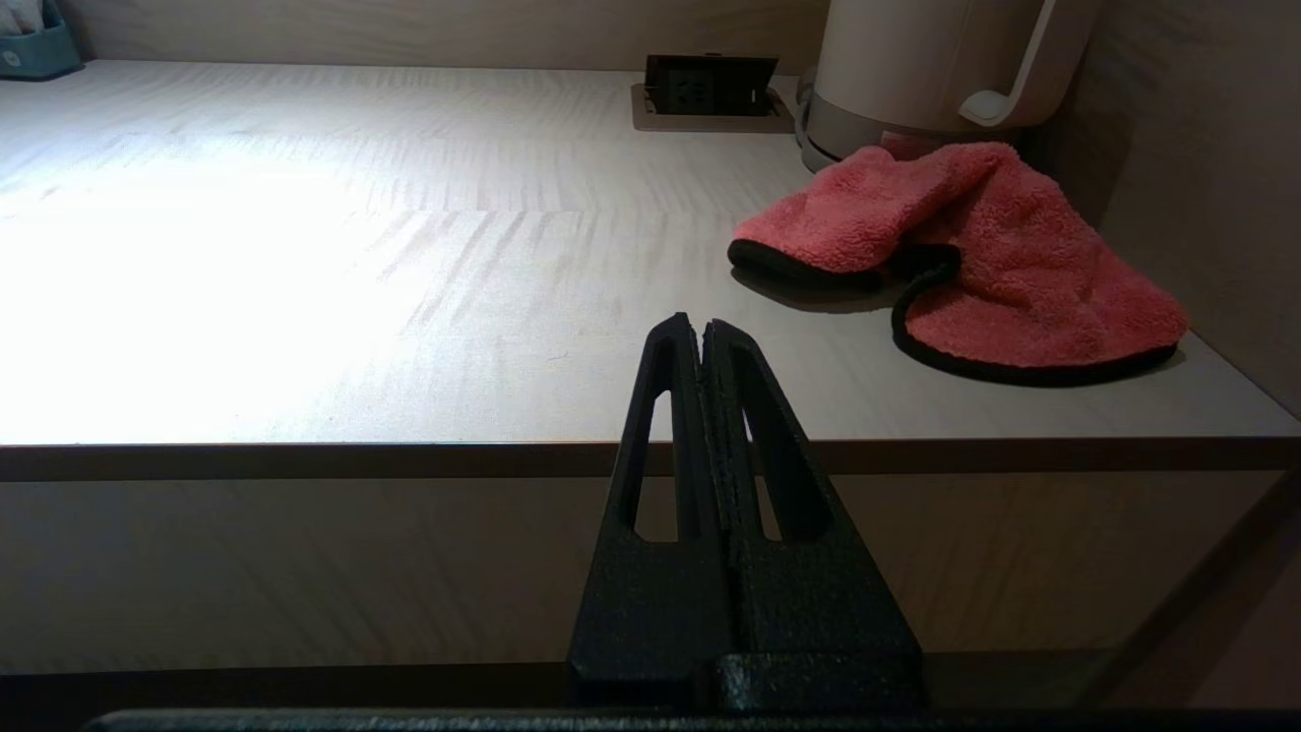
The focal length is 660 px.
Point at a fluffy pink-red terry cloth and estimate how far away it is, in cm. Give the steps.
Location: (1028, 308)
Edge pixels: (816, 177), (1167, 357)
Size in the image = sqrt((1167 - 816)**2 + (357 - 177)**2) = 394 px
Actual size ~ 19.3 cm
Depth = focal length * actual size / size in the image = 660 * 19.3 / 394 = 32.3 cm
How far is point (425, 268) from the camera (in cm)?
35.2
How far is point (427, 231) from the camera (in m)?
0.385
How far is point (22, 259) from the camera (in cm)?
34.3
